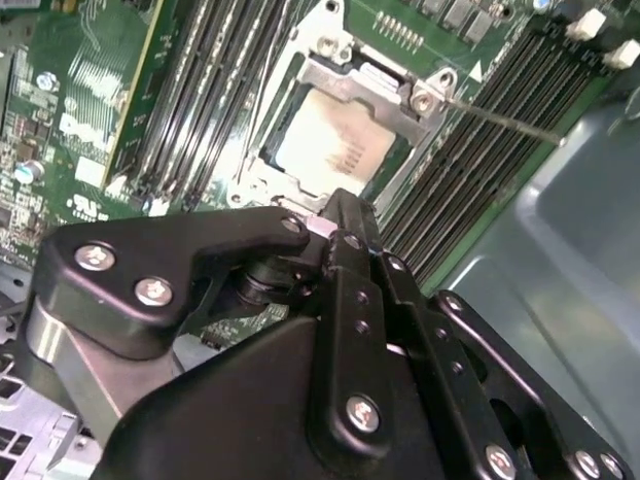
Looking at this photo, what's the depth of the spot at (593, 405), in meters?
around 0.127 m
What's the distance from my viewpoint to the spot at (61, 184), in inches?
around 7.8 in
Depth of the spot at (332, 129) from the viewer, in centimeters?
around 17.6 cm
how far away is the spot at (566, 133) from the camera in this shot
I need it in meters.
around 0.187 m
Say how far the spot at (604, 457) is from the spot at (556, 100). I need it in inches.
around 5.8 in
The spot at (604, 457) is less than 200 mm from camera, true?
yep
